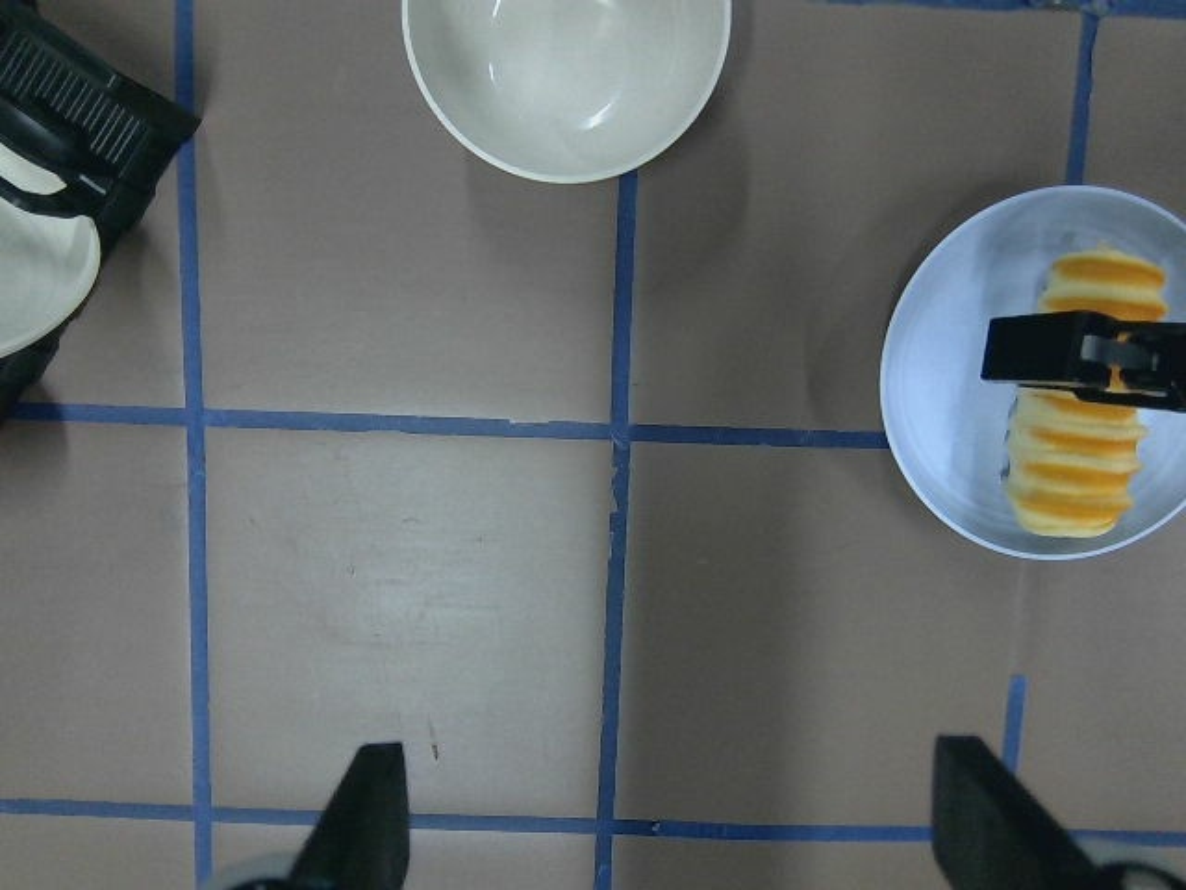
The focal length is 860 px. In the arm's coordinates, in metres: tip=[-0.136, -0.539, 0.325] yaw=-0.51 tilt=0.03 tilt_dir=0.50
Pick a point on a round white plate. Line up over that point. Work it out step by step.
Round white plate: at (946, 418)
Going straight down, the gripper lands at: (614, 498)
Error right in the picture ≈ 0.186 m
Error up in the picture ≈ 0.044 m
Picture right, in the arm's axes = (cos(yaw), sin(yaw)) = (cos(-0.51), sin(-0.51)) = (0.873, -0.488)
Picture up, in the arm's axes = (-sin(yaw), cos(yaw)) = (0.488, 0.873)
Move = error right × picture right + error up × picture up = 0.186 × (0.873, -0.488) + 0.044 × (0.488, 0.873) = (0.184, -0.052) m
New position = tip + move = (-0.136, -0.539) + (0.184, -0.052) = (0.048, -0.591) m
Length of the move = √(0.184² + (-0.052)²) = 0.191 m
Lined up before moving (within 0.02 m)? 0.191 ≥ 0.02, so no
